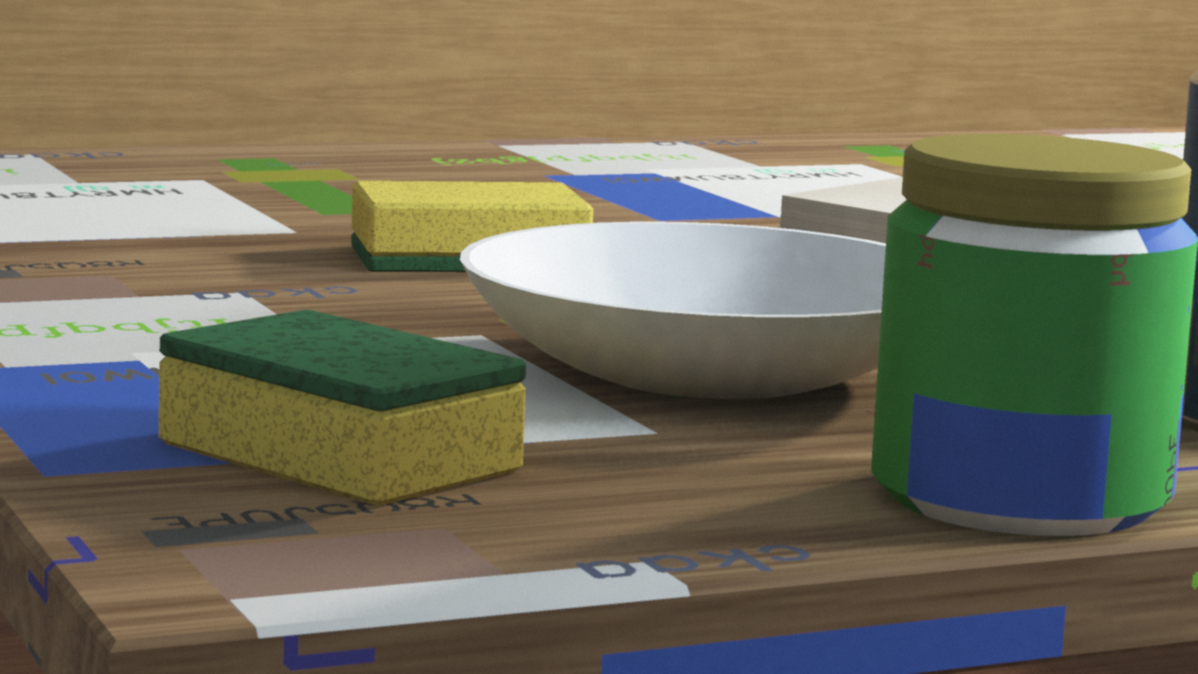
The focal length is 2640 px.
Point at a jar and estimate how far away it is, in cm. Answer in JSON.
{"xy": [1034, 333], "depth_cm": 66.8}
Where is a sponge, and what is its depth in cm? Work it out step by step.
Location: (342, 404)
Edges: (159, 365), (523, 449)
Apparent span = sqrt((523 - 159)^2 + (449 - 365)^2) = 374 px
Actual span: about 10.4 cm
Depth = focal length * actual span / apparent span = 2640 * 10.4 / 374 = 73.4 cm
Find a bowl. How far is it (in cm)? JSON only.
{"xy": [691, 284], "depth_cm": 91.7}
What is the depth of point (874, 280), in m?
0.90
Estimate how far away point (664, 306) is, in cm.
90.9
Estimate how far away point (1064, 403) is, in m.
0.67
